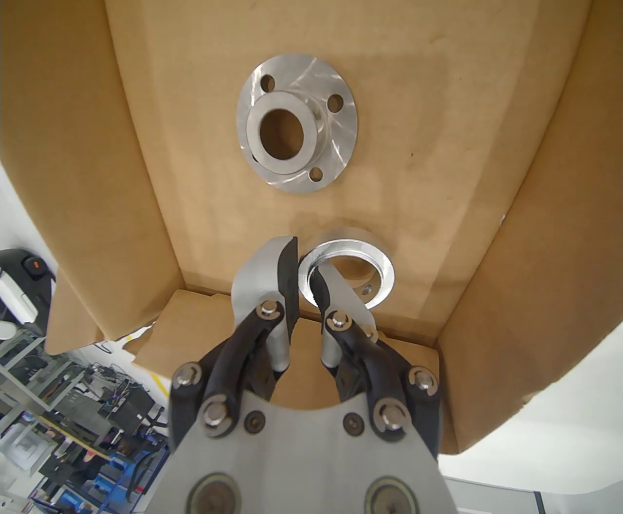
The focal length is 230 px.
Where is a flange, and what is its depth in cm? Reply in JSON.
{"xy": [297, 113], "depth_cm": 8.4}
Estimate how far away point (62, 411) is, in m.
2.562
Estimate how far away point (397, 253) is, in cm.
12.4
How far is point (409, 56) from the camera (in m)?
0.080
